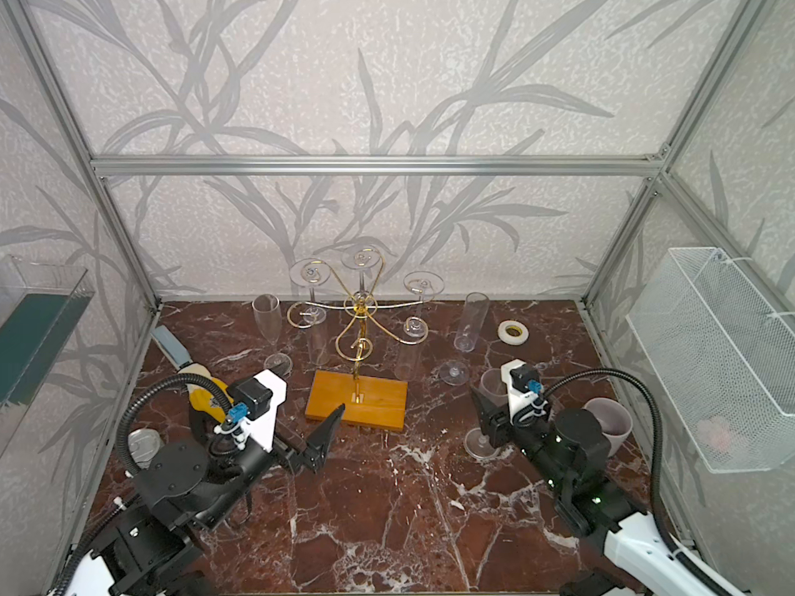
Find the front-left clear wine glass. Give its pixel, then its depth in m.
(267, 307), 0.942 m
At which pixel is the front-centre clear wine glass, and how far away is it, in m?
(475, 305), 0.915 m
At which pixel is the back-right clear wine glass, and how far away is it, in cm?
(424, 285), 80.2 cm
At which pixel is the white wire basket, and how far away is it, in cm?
(757, 400), 62.5 cm
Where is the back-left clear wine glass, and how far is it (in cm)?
(310, 273), 80.1 cm
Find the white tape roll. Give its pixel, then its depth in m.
(511, 332), 1.159 m
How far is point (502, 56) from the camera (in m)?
0.837
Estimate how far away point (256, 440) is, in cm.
52.6
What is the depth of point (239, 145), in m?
0.955
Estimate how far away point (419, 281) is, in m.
0.803
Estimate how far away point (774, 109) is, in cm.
74.6
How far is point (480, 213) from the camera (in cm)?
109.3
